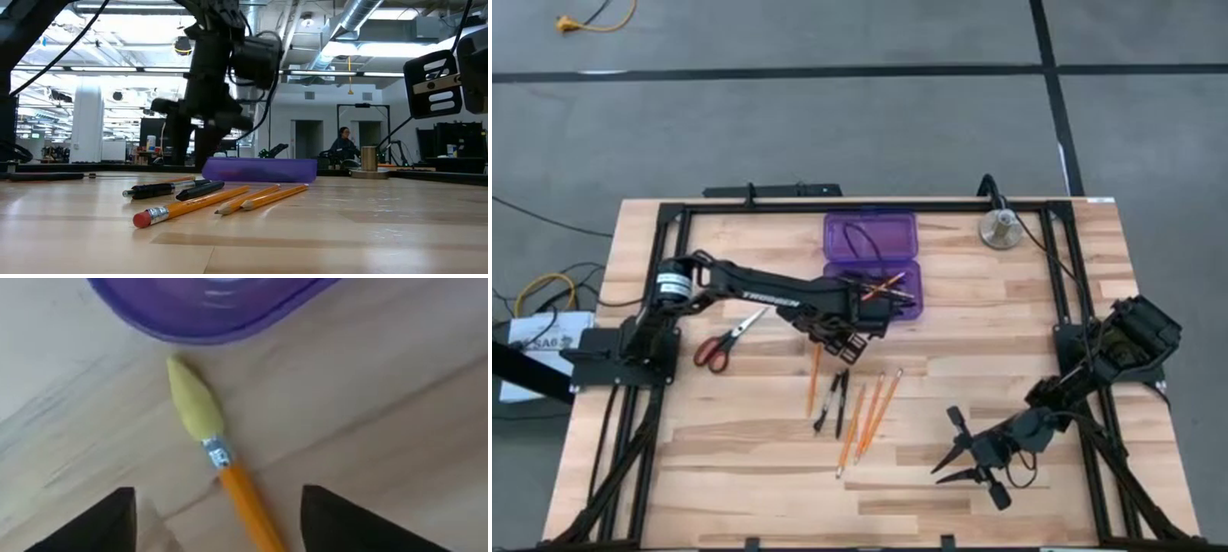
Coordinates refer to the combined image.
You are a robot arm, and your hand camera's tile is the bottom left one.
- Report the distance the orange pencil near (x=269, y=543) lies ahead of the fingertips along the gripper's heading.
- 2.0 cm
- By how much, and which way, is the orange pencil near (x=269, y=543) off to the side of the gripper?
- Right 1.6 cm
